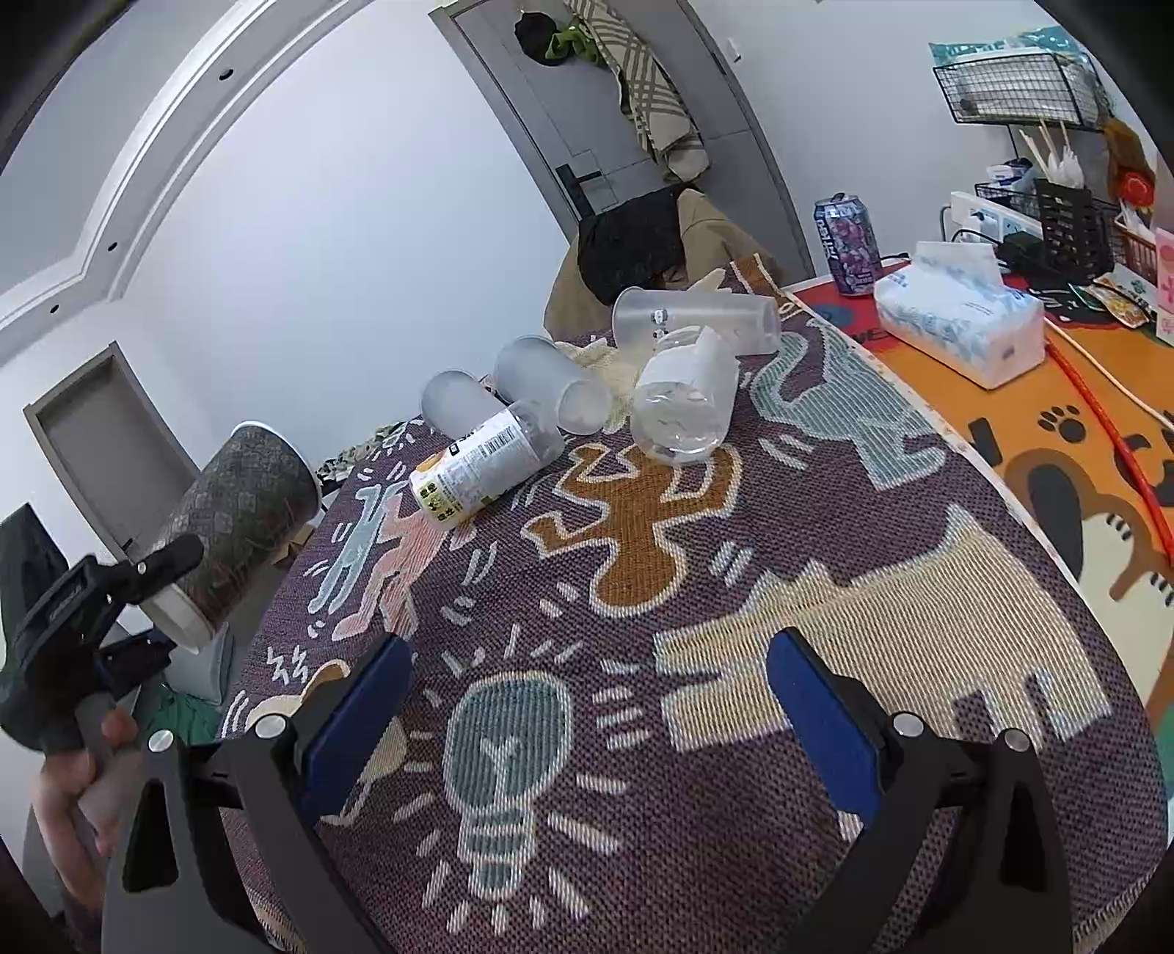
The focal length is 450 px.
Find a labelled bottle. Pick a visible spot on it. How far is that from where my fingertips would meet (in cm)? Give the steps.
Where the fingertips would meet: pixel (590, 626), depth ≈ 12.9 cm
Labelled bottle: pixel (485, 463), depth ≈ 36.1 cm
Ahead = object depth - fingertip depth = 36.1 - 12.9 = 23.2 cm
Right of the fingertips ≈ -8.4 cm
Down from the fingertips ≈ -6.8 cm
Distance = √(ahead² + right² + down²) = √(23.2² + (-8.4)² + (-6.8)²) = 25.6 cm
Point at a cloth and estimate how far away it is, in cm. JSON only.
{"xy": [844, 573], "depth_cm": 18.7}
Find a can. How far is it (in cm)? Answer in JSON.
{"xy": [848, 235], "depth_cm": 35.4}
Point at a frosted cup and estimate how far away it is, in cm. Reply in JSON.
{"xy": [551, 382], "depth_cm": 40.3}
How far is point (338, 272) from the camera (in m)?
1.542
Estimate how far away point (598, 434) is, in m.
0.406
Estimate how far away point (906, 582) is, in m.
0.163
